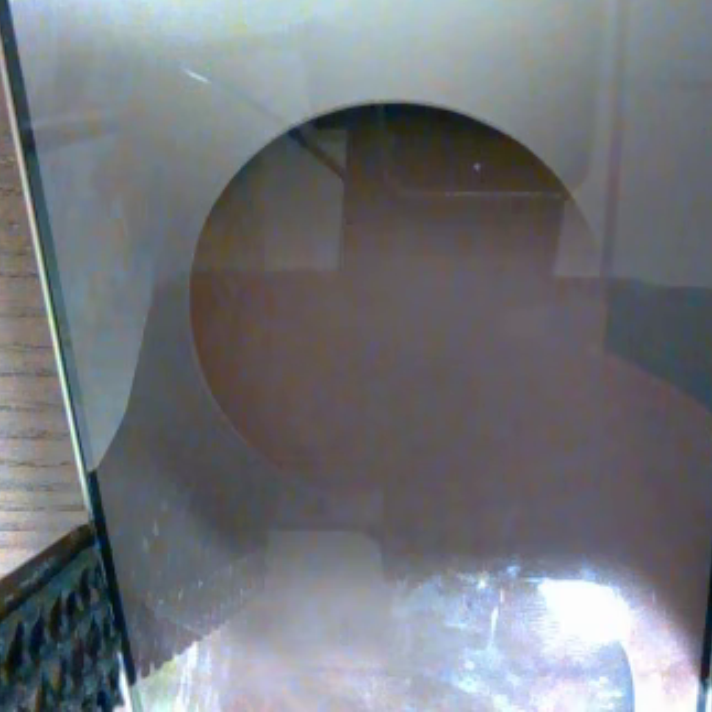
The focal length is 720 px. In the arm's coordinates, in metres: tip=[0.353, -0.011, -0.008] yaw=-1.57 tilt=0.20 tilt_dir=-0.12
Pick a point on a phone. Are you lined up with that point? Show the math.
Phone: at (391, 131)
Spot straight below the gripper: (422, 569)
Error right in the image ≈ -0.004 m
Error up in the image ≈ 0.057 m
Image right, in the arm's axes = (cos(yaw), sin(yaw)) = (cos(-1.57), sin(-1.57)) = (0.001, -1.000)
Image up, in the arm's axes = (-sin(yaw), cos(yaw)) = (1.000, 0.001)
Move = error right · image right + error up · image up = -0.004 · (0.001, -1.000) + 0.057 · (1.000, 0.001) = (0.057, 0.004) m
New position = tip + move = (0.353, -0.011) + (0.057, 0.004) = (0.410, -0.007) m
Length of the move = √(0.057² + 0.004²) = 0.057 m
Lined up (within 0.02 m)? 0.057 ≥ 0.02, so no
